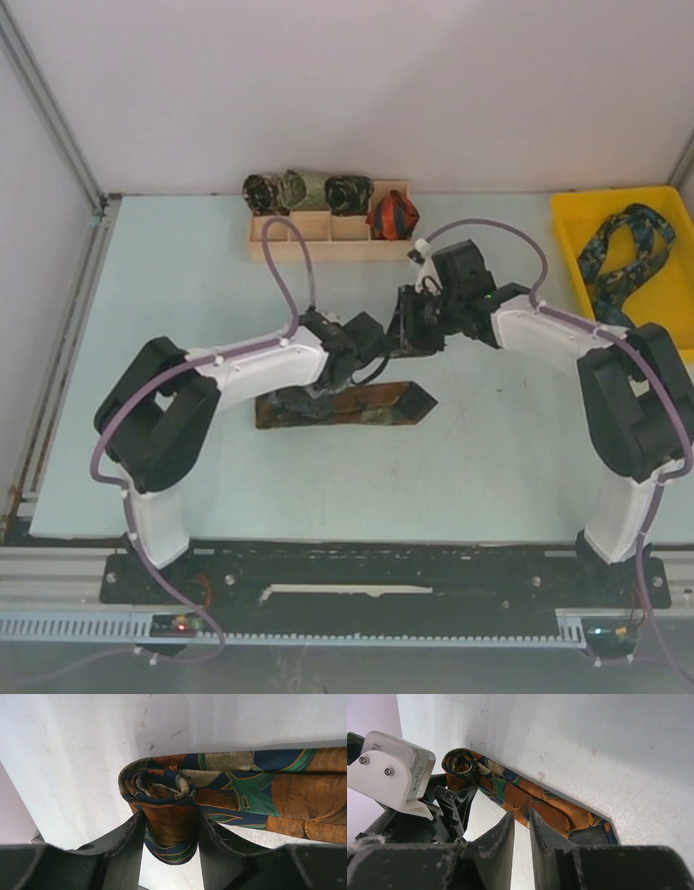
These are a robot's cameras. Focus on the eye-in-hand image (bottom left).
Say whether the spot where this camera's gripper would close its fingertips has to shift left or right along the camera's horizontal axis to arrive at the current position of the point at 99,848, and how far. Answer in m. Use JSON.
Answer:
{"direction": "left", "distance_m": 0.027}

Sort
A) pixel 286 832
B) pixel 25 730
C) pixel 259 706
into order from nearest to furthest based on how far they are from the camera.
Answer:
pixel 259 706 → pixel 286 832 → pixel 25 730

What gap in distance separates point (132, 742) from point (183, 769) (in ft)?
0.203

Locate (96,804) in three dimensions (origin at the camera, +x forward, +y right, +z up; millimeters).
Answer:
(255, -114, -18)

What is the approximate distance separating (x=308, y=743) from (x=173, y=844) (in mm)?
115

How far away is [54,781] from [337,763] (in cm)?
33.9

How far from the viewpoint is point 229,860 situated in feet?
0.202

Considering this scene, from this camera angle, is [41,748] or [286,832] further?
[41,748]

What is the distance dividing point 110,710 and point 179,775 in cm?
9.8

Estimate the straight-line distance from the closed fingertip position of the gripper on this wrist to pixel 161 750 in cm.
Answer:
6.0

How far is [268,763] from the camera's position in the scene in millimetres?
123

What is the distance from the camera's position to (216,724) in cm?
13.4

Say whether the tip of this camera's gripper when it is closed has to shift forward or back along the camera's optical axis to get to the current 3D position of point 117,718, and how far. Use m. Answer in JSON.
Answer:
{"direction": "forward", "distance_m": 0.022}

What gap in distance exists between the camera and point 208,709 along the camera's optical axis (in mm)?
131

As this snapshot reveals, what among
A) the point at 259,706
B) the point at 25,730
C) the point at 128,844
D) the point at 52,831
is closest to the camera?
the point at 128,844

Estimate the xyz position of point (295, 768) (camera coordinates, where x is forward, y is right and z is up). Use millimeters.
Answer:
(118, 81, 16)

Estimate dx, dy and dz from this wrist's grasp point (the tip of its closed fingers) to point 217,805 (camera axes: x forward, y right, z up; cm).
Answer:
(0.1, 3.9, 0.7)

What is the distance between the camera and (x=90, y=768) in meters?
0.224

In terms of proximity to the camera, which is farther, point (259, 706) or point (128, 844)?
point (259, 706)

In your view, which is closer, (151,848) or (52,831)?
(151,848)

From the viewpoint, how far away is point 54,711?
20.6cm

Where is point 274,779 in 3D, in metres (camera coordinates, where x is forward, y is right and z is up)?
(0.124, 0.071, 0.009)

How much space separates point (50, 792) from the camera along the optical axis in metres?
0.301

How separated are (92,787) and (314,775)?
0.239m

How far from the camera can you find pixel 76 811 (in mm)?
289

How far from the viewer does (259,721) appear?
120mm
